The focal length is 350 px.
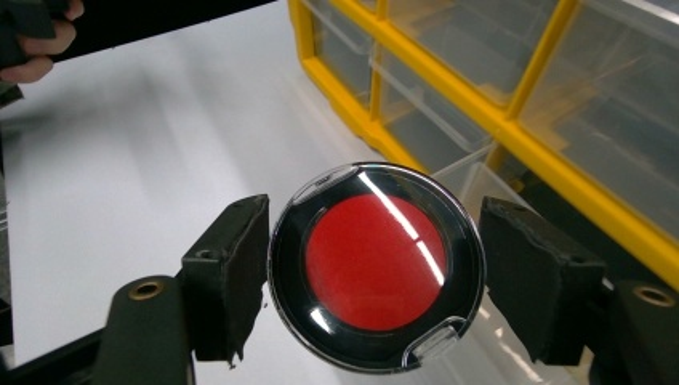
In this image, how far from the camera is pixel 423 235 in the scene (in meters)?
0.084

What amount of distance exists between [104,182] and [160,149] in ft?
0.188

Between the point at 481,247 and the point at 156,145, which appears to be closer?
the point at 481,247

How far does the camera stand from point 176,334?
2.04 inches

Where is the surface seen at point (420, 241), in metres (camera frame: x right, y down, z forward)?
(0.020, 0.012, 0.084)

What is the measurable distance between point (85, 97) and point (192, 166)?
0.615 ft

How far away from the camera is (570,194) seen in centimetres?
16.8

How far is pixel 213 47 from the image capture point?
0.451 meters

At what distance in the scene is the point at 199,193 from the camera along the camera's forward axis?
31.3 centimetres

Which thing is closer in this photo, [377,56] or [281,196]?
[377,56]

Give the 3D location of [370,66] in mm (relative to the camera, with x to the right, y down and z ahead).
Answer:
(26, -103, 284)

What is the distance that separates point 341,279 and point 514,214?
4.6 centimetres

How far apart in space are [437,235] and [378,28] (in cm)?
20.7

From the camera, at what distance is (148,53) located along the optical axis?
447mm

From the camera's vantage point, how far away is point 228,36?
0.466 meters

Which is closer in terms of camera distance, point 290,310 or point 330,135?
point 290,310

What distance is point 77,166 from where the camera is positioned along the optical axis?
1.107 ft

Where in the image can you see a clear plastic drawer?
(471, 182)
